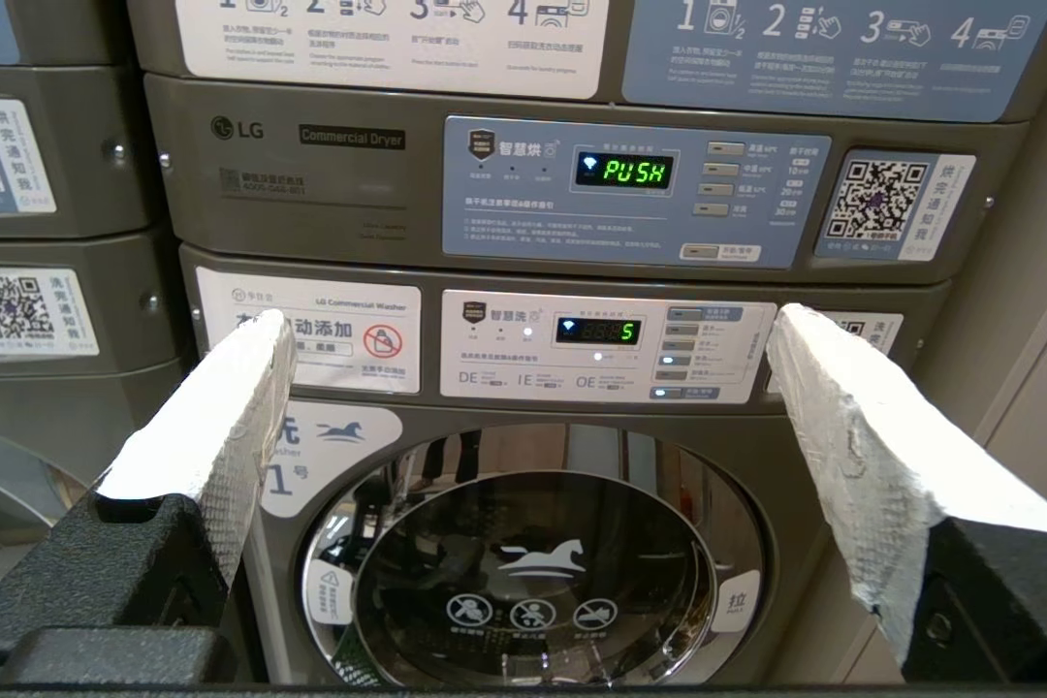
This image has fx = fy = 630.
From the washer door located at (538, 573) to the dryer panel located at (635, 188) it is 0.44 metres.
